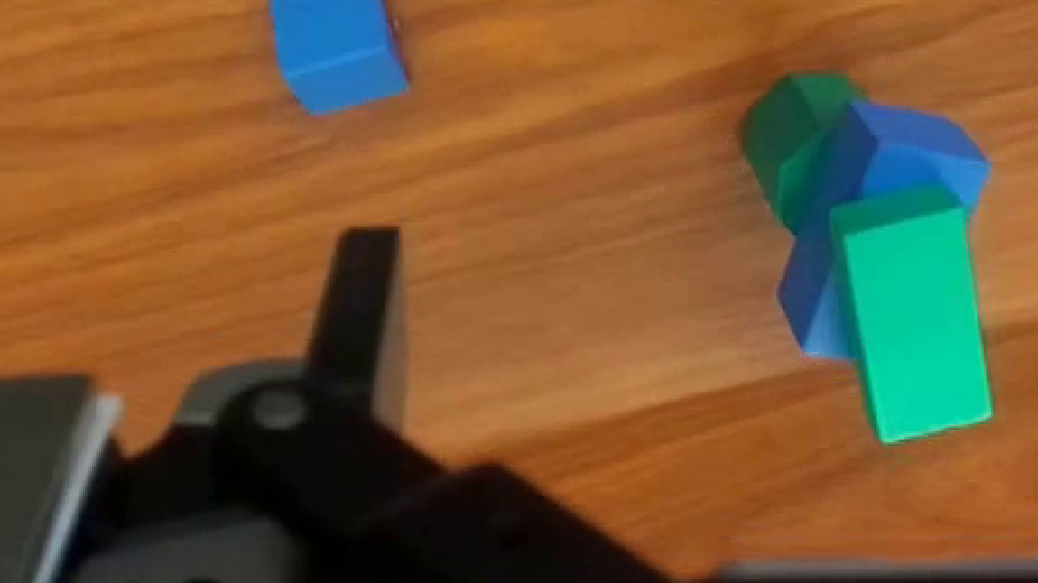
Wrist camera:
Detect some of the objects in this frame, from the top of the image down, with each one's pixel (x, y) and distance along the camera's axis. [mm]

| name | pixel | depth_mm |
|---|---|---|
| dark green block | [784, 132] | 363 |
| blue block | [871, 150] | 324 |
| green rectangular block | [905, 259] | 311 |
| blue block | [811, 296] | 336 |

